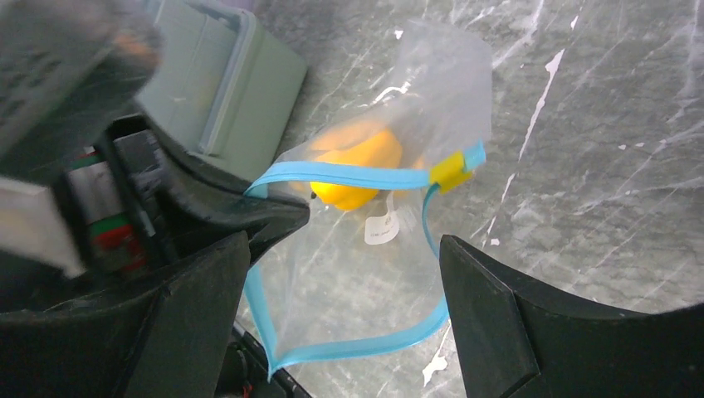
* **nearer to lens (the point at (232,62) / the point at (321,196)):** point at (321,196)
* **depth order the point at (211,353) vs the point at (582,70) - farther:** point at (582,70)
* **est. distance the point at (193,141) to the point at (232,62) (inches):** 4.0
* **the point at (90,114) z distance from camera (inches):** 2.8
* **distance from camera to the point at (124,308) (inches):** 2.9
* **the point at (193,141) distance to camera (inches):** 16.5
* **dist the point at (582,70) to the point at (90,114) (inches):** 13.4
